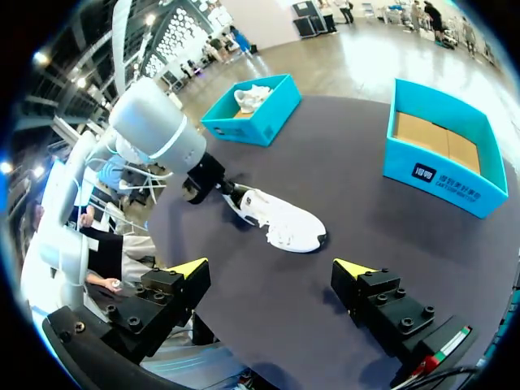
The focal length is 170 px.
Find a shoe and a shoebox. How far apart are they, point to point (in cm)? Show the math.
Shoe: pixel (295, 231), depth ≈ 36.4 cm
Shoebox: pixel (257, 127), depth ≈ 54.3 cm
Difference across the image ≈ 32.7 cm
Depth difference = 54.3 − 36.4 = 17.9 cm
Total distance = √(difference across the image² + depth difference²) = √(32.7² + 17.9²) = 37.3 cm
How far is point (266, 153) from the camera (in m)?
0.61
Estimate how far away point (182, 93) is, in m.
5.49
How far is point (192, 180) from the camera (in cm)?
34.6
